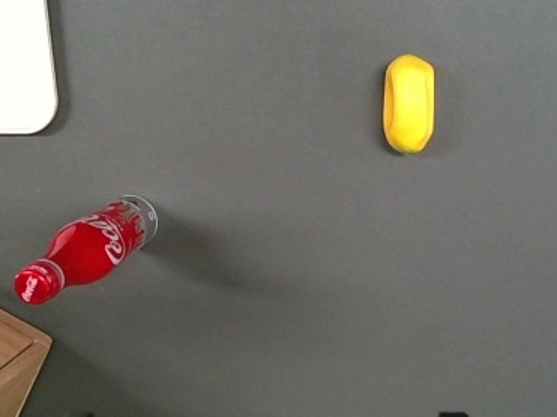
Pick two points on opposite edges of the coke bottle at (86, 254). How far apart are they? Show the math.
True span ≈ 5.0 cm
Endpoints: (71, 224), (98, 277)
Apparent span = √((98 − 71)² + (277 − 224)²) = 59 px
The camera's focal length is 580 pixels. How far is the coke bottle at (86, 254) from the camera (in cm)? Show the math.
Distance from the camera = focal length × true span / apparent span = 580 × 5.0 / 59 = 49.2 cm
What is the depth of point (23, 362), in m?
0.572
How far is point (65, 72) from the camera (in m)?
0.547
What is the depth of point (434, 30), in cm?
50.6
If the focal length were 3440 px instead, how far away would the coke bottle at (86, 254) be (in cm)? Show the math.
Distance from the camera = focal length × true span / apparent span = 3440 × 5.0 / 59 = 291.5 cm
